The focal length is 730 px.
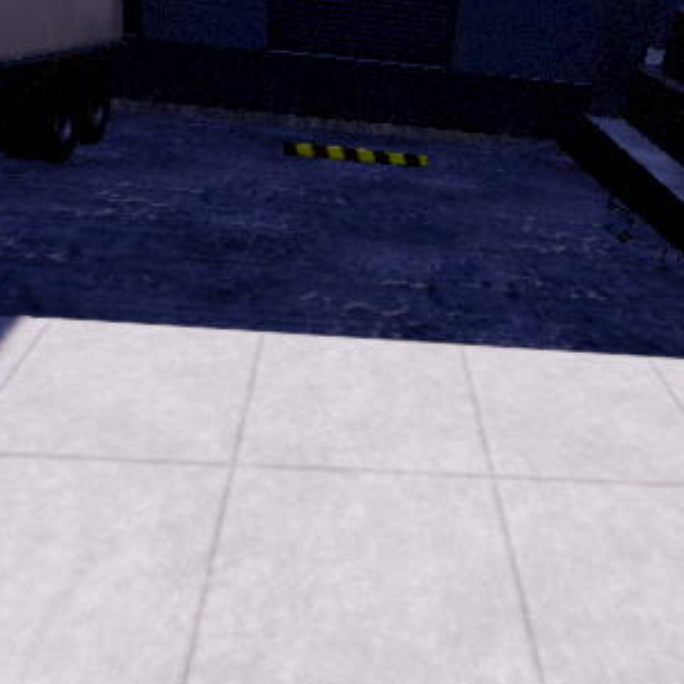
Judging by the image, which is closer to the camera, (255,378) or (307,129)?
(255,378)

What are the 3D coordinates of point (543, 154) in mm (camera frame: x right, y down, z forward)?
(3673, -3417, 12774)

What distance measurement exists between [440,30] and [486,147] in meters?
2.23

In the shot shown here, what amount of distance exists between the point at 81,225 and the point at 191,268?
1574 millimetres

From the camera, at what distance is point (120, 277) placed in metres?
6.48

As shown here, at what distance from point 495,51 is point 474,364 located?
8.91 m

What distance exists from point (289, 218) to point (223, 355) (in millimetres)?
4210

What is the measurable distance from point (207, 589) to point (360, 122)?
11.9 m

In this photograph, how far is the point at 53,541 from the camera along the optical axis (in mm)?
3125

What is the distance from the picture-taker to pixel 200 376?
13.7 ft

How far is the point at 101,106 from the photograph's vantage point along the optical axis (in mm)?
10782

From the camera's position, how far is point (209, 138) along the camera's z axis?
457 inches

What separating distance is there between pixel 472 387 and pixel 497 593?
1.47 metres

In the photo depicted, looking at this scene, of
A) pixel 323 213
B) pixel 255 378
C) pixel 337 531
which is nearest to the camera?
pixel 337 531

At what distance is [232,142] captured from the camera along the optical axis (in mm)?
11466

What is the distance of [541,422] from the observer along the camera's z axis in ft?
13.1

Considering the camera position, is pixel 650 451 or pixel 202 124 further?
pixel 202 124

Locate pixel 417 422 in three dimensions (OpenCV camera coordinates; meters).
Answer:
(0.42, 0.42, 3.93)

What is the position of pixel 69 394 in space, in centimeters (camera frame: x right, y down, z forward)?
(-139, 26, 397)

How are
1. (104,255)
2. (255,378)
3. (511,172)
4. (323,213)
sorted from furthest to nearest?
(511,172) → (323,213) → (104,255) → (255,378)

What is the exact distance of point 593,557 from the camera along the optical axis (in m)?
3.17

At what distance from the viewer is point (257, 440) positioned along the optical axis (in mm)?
3730

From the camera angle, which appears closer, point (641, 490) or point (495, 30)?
point (641, 490)
